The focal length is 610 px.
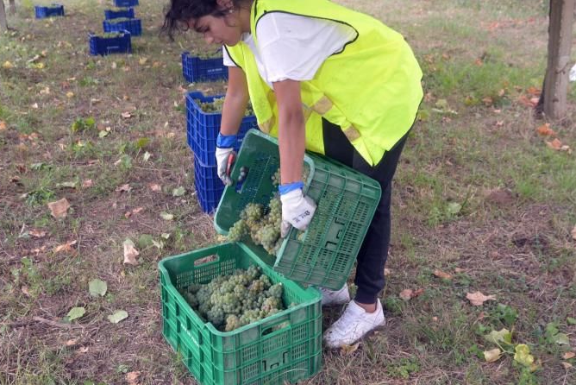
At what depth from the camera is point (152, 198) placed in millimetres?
4495

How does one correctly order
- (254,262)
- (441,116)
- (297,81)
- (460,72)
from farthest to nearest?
(460,72) → (441,116) → (254,262) → (297,81)

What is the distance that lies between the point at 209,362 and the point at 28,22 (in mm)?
12543

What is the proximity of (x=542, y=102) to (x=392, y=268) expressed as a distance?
309cm

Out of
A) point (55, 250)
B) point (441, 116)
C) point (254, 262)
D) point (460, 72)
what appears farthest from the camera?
point (460, 72)

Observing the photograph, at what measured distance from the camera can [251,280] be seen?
2896 millimetres

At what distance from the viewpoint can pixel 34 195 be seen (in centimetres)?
448

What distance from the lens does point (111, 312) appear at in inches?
127

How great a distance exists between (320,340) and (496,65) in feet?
19.0

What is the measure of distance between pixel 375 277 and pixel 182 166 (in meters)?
2.54

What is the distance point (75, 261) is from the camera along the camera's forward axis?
3.68 m

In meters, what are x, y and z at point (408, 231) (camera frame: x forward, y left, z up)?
(3.93, -0.76, -0.25)

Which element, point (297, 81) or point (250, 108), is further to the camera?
point (250, 108)

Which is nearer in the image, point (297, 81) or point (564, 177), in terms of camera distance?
point (297, 81)

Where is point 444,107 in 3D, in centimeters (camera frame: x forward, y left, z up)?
(610, -156, 85)

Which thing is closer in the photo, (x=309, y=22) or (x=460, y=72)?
(x=309, y=22)

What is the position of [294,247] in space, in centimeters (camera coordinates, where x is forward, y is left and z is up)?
(245, -3, -22)

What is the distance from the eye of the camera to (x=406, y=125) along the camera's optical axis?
8.33ft

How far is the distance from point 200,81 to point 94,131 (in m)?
2.11

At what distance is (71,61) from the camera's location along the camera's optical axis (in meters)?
8.89

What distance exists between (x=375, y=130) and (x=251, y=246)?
3.05 feet

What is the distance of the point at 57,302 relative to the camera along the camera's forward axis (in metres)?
3.33

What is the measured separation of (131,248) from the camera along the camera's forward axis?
12.3 ft
